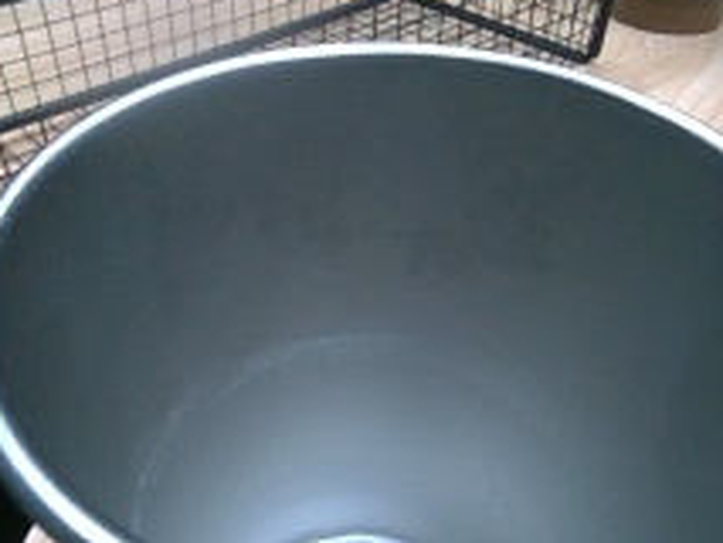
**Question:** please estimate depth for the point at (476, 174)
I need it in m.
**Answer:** 0.112 meters.

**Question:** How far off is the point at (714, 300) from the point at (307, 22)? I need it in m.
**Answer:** 0.190 meters.

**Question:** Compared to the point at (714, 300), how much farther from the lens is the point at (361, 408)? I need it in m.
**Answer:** 0.050 meters.

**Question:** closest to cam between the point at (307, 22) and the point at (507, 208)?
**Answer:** The point at (507, 208).

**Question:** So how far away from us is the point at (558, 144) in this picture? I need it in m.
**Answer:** 0.103 meters.

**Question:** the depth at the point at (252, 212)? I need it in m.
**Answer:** 0.110 meters.

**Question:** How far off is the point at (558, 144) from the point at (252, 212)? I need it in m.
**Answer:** 0.045 meters.

